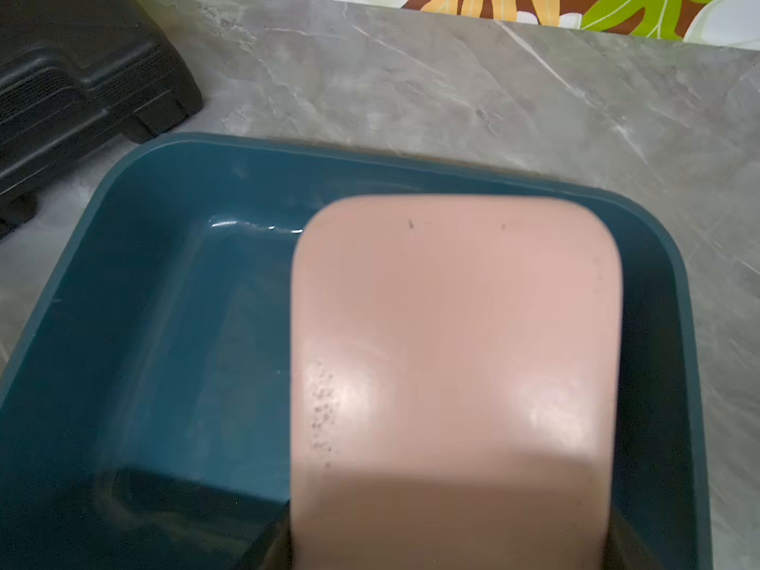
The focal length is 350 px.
> does the gripper need to shift left to line up with the tub at (149, 327)
yes
> Up or down relative to the camera picture to get the arm pointing at the pink case at (453, 356)?
up
> In this picture, how far from the camera is the tub at (149, 327) in m? Round it. Leave out the unit.
0.25
